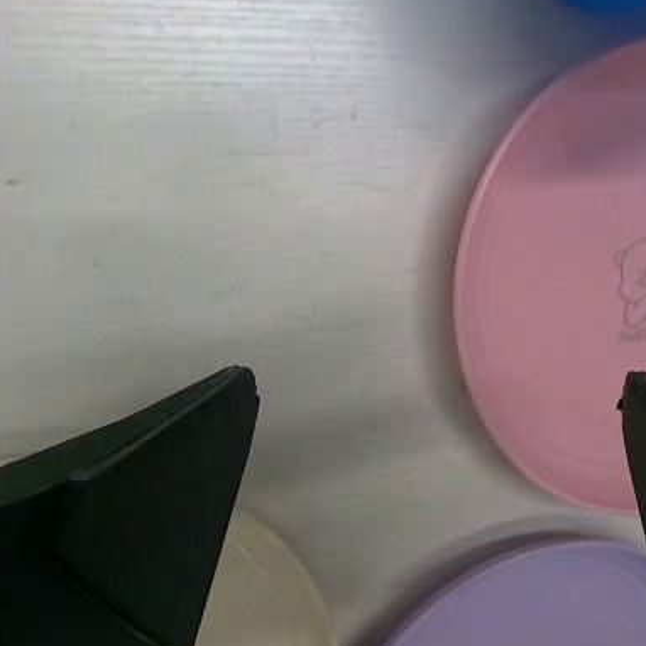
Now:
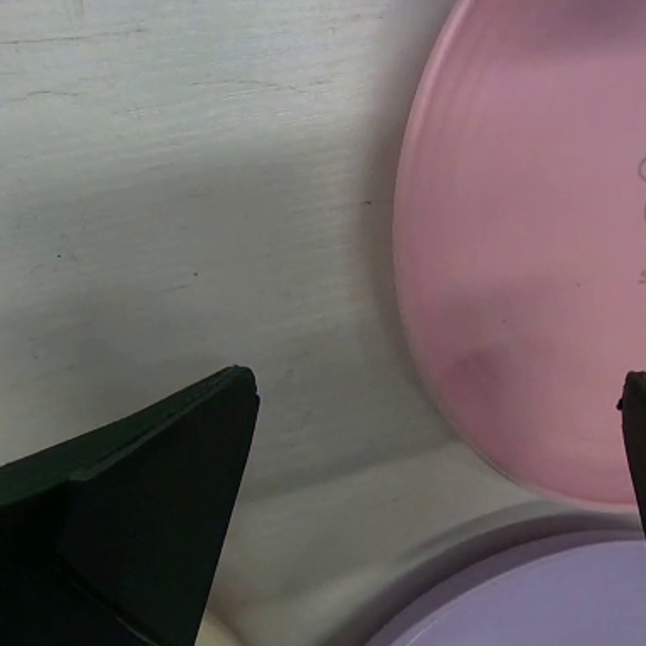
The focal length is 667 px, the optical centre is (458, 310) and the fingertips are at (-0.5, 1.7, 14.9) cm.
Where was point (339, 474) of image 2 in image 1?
[394, 473]
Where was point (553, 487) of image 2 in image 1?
[559, 485]
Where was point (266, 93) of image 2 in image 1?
[373, 194]
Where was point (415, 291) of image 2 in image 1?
[466, 324]
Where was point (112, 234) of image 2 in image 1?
[267, 276]
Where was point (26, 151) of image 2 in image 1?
[225, 219]
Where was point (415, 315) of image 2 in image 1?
[465, 342]
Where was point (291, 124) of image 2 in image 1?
[387, 214]
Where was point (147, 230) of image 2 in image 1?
[289, 276]
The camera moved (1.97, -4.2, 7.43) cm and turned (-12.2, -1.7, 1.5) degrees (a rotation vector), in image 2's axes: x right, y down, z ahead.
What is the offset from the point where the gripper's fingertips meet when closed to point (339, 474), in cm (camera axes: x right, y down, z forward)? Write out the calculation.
In image 1: (394, 473)
Lens distortion: small
Without the rotation = (394, 473) rotated by (12.2, 1.7, -1.5) degrees = (418, 329)
Shift in y = 329 - 474 = -145 px
Pixels from centre = 329 - 310 = 19 px
Depth = (focal length × move down - pixels from centre × move ahead) / shift = (667 × (-4.2) - 19 × 7.43) / (-145) = (-2801.4 - 141.17) / (-145) = -2942.57 / (-145) = 20.3 cm
Right of the camera = (x - centre x) × depth / focal length = (339 - 458) × 20.3 / 667 = -3.6 cm
Down from the camera = (y - centre y) × depth / focal length = (474 - 310) × 20.3 / 667 = 5.0 cm
From the fingertips = (right, down, depth) - fingertips = (-3.6, 5.0, 20.3) - (-0.5, 1.7, 14.9) = (-3.1, 3.3, 5.4) cm
If I closed now, would that point be between the fingertips? no
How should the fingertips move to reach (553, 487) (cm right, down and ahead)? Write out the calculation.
In image 1: (559, 485)
Lens distortion: small
Without the rotation = (559, 485) rotated by (12.2, 1.7, -1.5) degrees = (578, 337)
Shift in y = 337 - 487 = -150 px
Pixels from centre = 337 - 310 = 27 px
Depth = (focal length × move down - pixels from centre × move ahead) / shift = (667 × (-4.2) - 27 × 7.43) / (-150) = (-2801.4 - 200.61) / (-150) = -3002.01 / (-150) = 20.0 cm
Right of the camera = (x - centre x) × depth / focal length = (553 - 458) × 20.0 / 667 = 2.8 cm
Down from the camera = (y - centre y) × depth / focal length = (487 - 310) × 20.0 / 667 = 5.3 cm
From the fingertips = (right, down, depth) - fingertips = (2.8, 5.3, 20.0) - (-0.5, 1.7, 14.9) = (3.3, 3.6, 5.1) cm
If I closed now, would that point be between the fingertips? no
